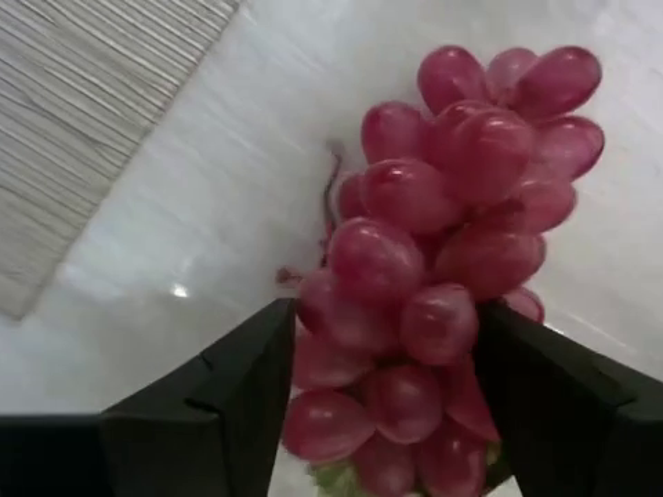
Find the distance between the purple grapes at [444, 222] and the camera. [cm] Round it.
10
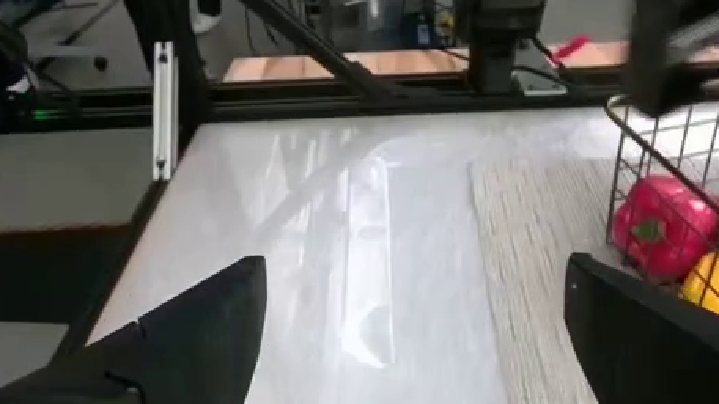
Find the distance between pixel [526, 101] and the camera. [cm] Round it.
60
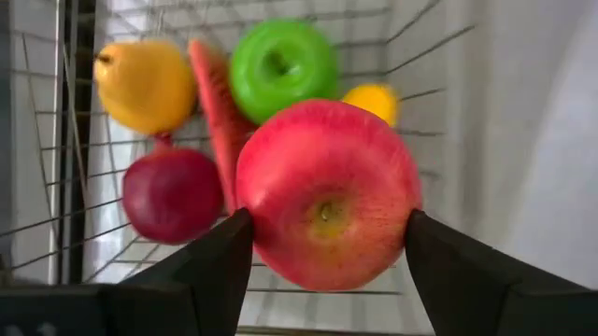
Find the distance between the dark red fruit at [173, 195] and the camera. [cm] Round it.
22
